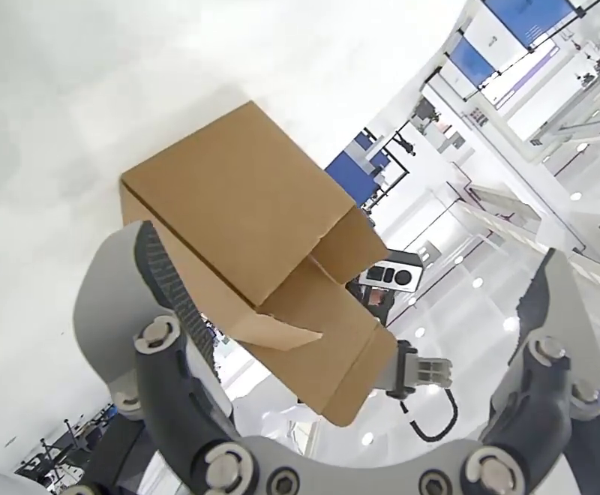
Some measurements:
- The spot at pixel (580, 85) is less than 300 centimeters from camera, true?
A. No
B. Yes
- A
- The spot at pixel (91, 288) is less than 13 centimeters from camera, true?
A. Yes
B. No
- A
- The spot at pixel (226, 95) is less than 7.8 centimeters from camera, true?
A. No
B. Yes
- A
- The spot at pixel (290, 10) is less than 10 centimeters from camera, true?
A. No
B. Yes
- A
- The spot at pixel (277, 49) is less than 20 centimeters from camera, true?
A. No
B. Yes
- B
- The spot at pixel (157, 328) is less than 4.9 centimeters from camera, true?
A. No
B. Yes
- A
